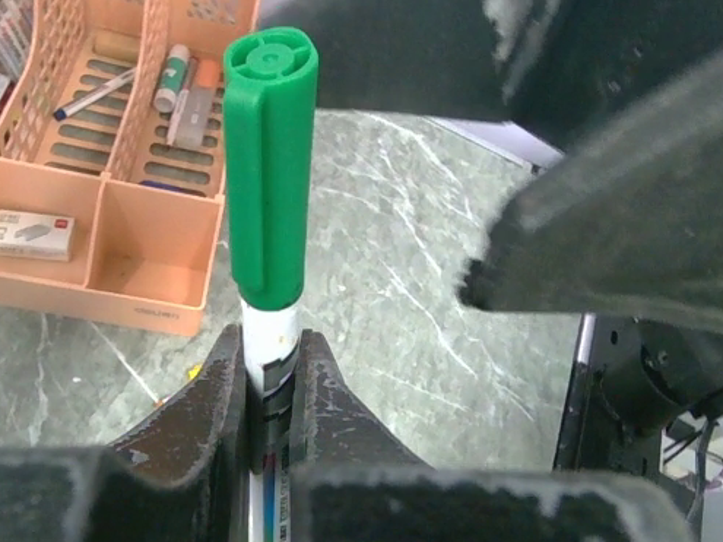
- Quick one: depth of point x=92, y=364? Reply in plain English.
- The z-distance from the camera to point x=92, y=364 is 43.6 centimetres.
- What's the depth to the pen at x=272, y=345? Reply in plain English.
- Looking through the camera, the pen at x=272, y=345 is about 10.9 centimetres away.
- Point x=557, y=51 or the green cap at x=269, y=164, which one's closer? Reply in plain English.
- Of the green cap at x=269, y=164 and point x=557, y=51, the camera is closer to the green cap at x=269, y=164.
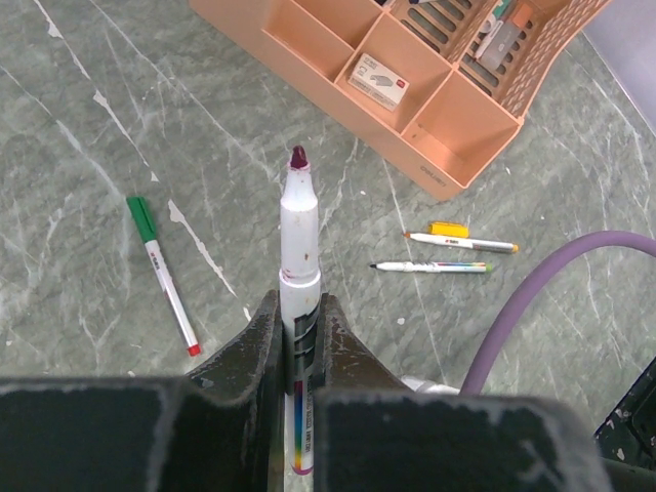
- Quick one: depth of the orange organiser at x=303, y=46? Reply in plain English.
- The z-distance from the camera to the orange organiser at x=303, y=46 is 43.2 centimetres.
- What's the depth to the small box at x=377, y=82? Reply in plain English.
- Looking through the camera, the small box at x=377, y=82 is about 42.8 centimetres away.
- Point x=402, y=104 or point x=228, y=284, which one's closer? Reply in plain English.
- Of point x=228, y=284 and point x=402, y=104, the camera is closer to point x=228, y=284.
